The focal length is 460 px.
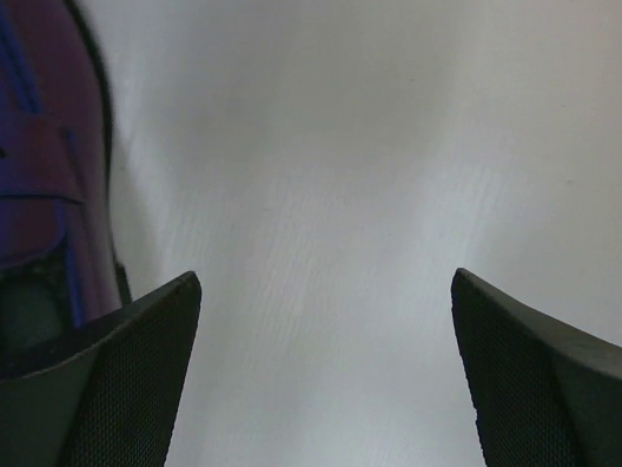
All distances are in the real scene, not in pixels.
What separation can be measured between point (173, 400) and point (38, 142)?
95 millimetres

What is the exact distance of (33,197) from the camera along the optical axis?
0.489 feet

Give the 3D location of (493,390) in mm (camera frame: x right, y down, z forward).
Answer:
(44, 38, 111)

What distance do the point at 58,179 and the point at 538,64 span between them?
0.886ft

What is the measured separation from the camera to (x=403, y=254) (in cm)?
29.3

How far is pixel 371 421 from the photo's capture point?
33.1cm

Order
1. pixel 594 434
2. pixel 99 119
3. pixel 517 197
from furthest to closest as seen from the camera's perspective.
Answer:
1. pixel 517 197
2. pixel 99 119
3. pixel 594 434

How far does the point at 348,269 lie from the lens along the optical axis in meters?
0.29

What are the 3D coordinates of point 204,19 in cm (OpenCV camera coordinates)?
(-5.2, -10.3, 22.2)

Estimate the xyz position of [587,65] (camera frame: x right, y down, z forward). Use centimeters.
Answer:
(17.8, -10.8, 28.6)

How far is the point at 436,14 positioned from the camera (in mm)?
251

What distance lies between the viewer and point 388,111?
10.27 inches

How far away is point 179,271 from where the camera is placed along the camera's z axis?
0.26m

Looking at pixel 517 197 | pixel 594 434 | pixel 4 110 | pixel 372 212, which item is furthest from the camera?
pixel 517 197

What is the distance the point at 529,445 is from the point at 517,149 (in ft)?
0.79

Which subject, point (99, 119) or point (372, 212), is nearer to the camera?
point (99, 119)

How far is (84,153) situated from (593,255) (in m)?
0.34

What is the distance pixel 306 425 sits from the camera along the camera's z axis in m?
0.32

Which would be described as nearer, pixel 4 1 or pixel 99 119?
pixel 4 1

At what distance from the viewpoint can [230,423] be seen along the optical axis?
11.77 inches

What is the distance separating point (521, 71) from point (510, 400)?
23.8 cm

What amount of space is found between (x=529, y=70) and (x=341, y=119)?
12.6 cm
